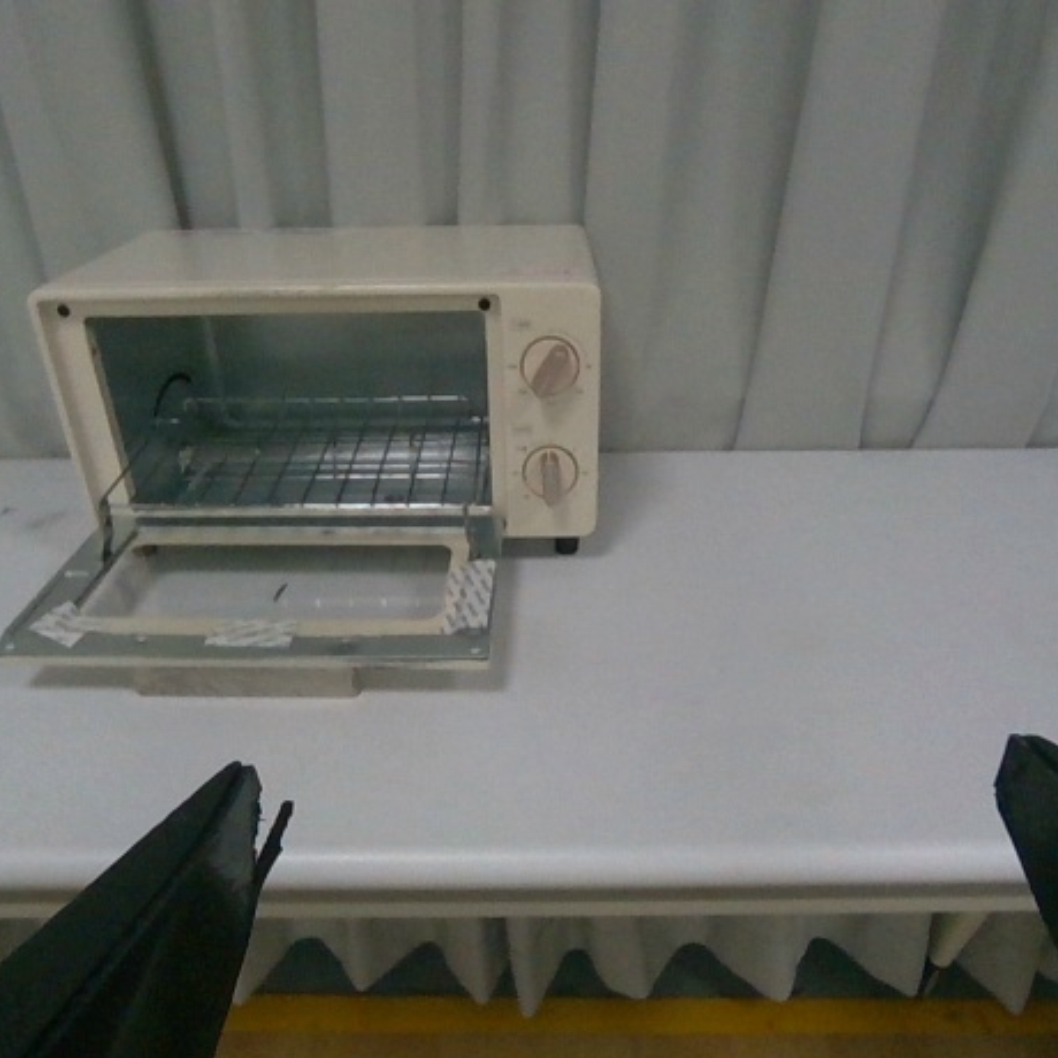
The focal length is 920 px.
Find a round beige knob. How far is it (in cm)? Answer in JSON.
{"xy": [550, 362], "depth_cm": 59.2}
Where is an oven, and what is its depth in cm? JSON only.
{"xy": [316, 419], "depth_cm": 77.2}
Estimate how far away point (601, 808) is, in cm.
45.6
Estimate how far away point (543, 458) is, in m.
0.62
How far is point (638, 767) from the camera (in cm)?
48.0
